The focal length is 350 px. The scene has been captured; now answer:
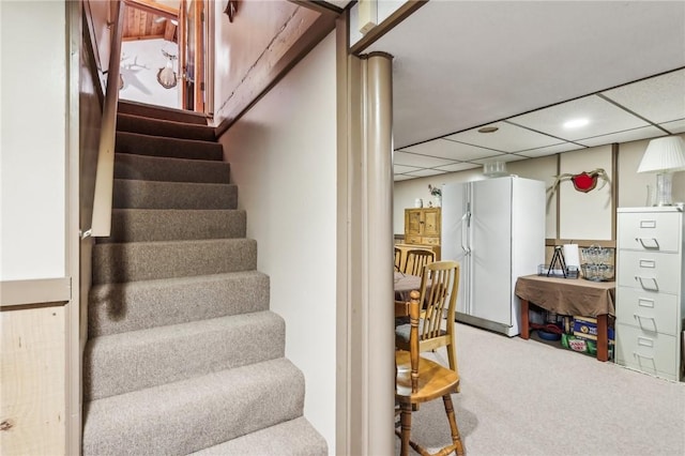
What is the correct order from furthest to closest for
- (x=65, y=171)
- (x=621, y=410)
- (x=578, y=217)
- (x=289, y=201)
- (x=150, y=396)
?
(x=578, y=217) → (x=621, y=410) → (x=289, y=201) → (x=150, y=396) → (x=65, y=171)

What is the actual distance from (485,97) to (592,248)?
262cm

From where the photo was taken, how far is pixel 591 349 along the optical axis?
3336mm

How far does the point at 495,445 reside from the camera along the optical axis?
1960 mm

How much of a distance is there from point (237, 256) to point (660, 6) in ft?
7.14

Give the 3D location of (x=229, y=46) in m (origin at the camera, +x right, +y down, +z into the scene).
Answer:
(-1.08, -1.74, 3.32)

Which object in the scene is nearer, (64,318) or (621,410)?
(64,318)

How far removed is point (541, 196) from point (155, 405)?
4.21m

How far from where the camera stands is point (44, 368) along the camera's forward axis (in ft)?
3.30

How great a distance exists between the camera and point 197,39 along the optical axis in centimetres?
449

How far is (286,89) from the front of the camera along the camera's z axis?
1.89 metres

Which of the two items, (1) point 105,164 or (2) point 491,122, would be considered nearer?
(1) point 105,164

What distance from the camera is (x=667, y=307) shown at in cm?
286

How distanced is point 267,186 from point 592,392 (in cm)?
281

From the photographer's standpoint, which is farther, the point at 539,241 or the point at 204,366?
the point at 539,241

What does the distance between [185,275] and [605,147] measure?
416 cm

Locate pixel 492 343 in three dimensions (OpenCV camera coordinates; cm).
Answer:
(158, 121, 363)

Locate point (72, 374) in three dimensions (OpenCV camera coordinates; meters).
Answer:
(-0.82, 0.44, 1.05)

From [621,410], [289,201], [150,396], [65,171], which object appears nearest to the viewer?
[65,171]

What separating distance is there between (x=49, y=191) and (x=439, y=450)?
2130mm

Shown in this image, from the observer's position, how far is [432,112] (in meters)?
2.18

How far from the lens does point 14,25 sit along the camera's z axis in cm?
97

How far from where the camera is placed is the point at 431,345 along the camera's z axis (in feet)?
7.10
